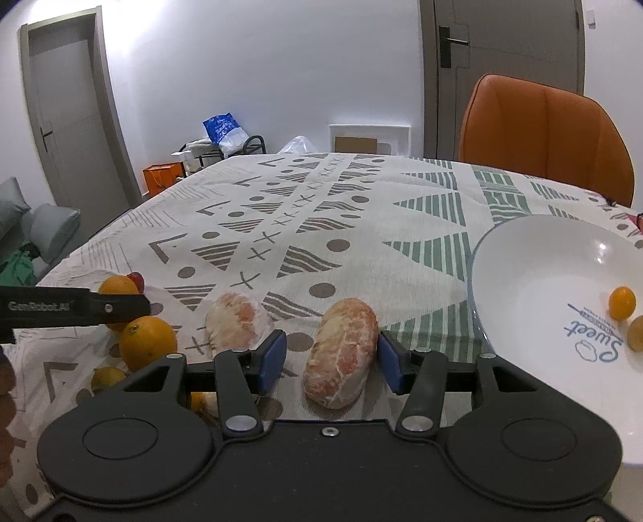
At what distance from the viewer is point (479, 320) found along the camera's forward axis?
4.97 inches

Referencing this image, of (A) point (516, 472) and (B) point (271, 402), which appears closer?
(A) point (516, 472)

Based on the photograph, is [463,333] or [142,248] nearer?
[463,333]

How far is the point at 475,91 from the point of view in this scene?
0.511 m

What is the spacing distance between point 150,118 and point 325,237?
2.577 m

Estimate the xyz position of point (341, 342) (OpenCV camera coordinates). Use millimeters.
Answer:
(5, 34, 128)

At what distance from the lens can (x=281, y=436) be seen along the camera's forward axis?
0.053 metres

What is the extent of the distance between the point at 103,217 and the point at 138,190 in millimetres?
417

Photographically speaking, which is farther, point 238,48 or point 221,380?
point 238,48

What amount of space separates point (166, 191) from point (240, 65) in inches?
63.50

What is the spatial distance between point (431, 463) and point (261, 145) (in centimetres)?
196.9

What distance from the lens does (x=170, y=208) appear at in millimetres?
366

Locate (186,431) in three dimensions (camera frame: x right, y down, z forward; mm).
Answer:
(-29, 34, 49)

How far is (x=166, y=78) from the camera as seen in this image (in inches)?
66.97

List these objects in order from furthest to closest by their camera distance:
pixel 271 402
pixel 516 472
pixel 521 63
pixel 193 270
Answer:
pixel 521 63, pixel 193 270, pixel 271 402, pixel 516 472

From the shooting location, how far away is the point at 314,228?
26.2cm

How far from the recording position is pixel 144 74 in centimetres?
171.9

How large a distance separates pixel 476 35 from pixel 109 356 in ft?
5.630

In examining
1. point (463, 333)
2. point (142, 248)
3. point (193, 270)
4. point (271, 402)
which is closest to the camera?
point (271, 402)

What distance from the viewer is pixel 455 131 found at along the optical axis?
1.372 m

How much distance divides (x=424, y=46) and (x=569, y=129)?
103.9cm

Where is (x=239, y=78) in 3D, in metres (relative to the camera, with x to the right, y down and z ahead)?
(-0.579, -1.191, 1.586)

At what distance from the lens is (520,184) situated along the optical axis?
33.6 cm
